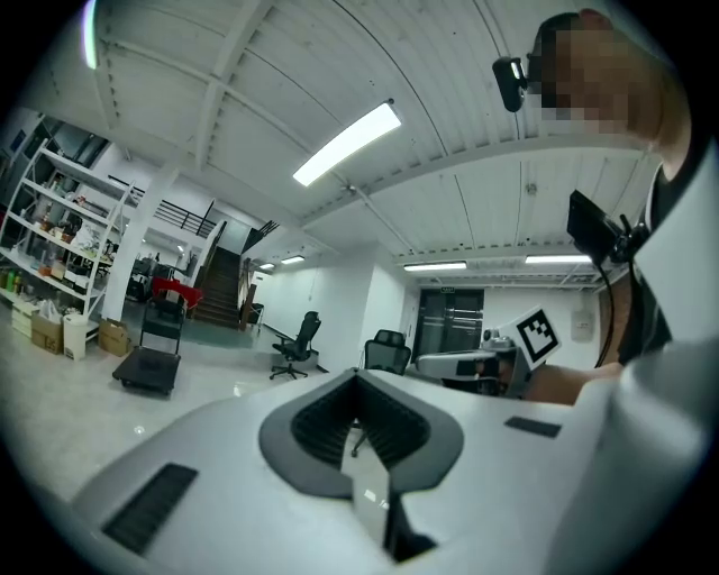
what is distance of the point at (433,374) to the camera
1) 0.32 m
2) 0.19 m

2

Estimate the camera's range to the point at (504,256).
1) 2.26 m
2) 1.40 m
3) 0.87 m

1

Give me the depth of the point at (265,358).
1) 2.30 m
2) 8.93 m
3) 4.54 m

1

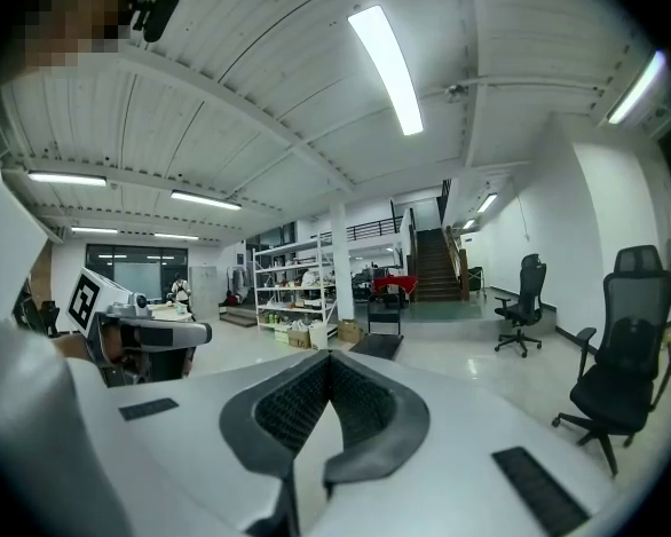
what is distance of the point at (233,139) to the camera
1) 0.75 m
2) 1.08 m
3) 1.54 m

3

Estimate the camera's range to the cart at pixel (378,344).
1) 2.11 m
2) 1.22 m
3) 3.64 m

1

Give me the depth of the point at (300,204).
1) 7.23 m
2) 1.57 m
3) 15.51 m
4) 3.37 m

4

